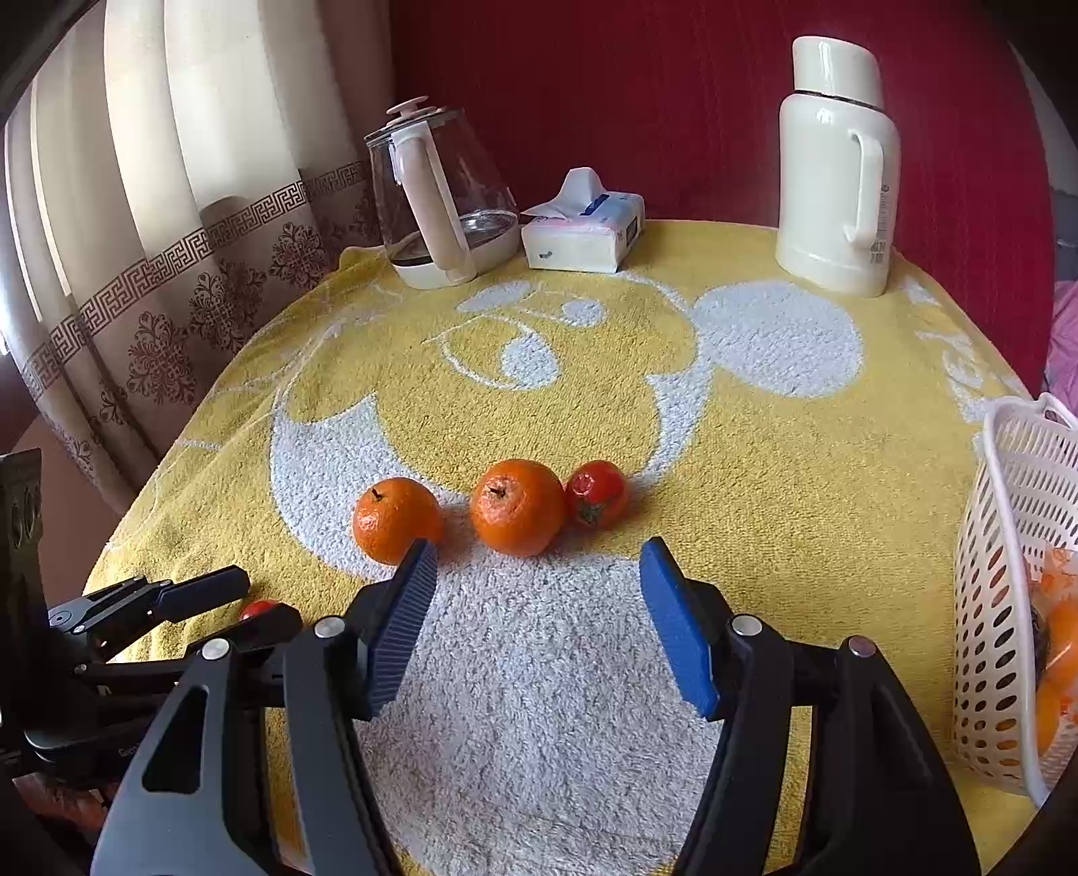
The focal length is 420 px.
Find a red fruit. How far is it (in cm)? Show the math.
Position in the image: (597, 490)
Edge pixels: (596, 460), (596, 527)
Span in the image = 527 - 460 = 67 px
Real span ≈ 2.8 cm
Distance from the camera = focal length · real span / span in the image = 420 · 2.8 / 67 = 17.6 cm
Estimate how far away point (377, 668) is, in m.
0.070
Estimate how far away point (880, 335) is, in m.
0.224
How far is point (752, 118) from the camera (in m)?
0.541
